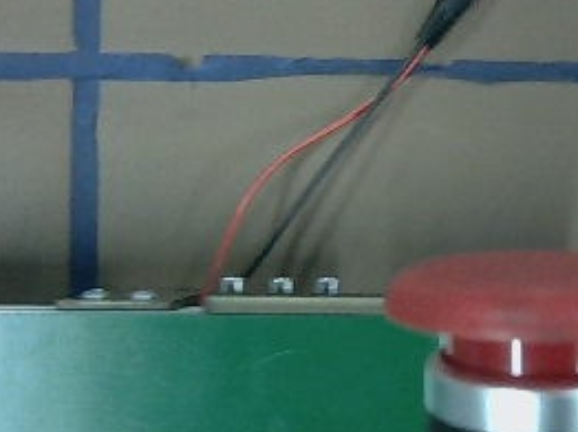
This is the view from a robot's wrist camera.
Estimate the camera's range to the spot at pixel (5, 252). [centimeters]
The depth is 39.4cm.

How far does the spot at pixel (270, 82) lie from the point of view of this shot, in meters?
Roughly 0.382m.

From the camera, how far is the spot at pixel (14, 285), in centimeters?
39.3cm or so.

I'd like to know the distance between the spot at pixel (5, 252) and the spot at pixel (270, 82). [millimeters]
Best guess: 114mm.

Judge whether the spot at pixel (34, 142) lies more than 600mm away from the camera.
No.

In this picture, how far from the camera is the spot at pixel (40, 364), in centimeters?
I'd estimate 31.8cm.

